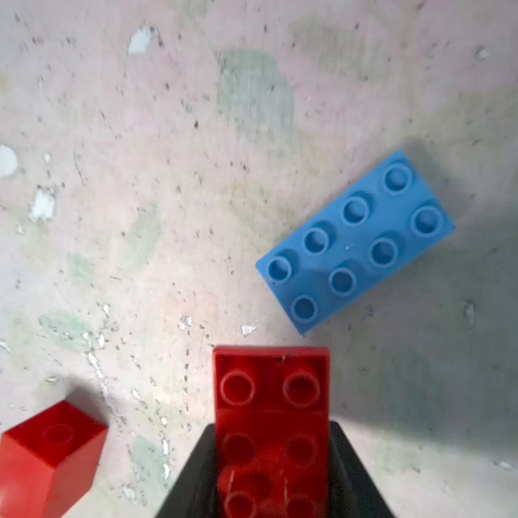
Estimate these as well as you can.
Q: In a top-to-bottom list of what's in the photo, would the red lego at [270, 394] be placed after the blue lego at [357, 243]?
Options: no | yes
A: yes
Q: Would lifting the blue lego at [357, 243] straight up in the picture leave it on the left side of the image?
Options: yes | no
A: no
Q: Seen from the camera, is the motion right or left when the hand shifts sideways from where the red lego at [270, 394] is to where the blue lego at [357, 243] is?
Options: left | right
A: right
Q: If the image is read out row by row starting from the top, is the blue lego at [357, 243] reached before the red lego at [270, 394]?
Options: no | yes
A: yes
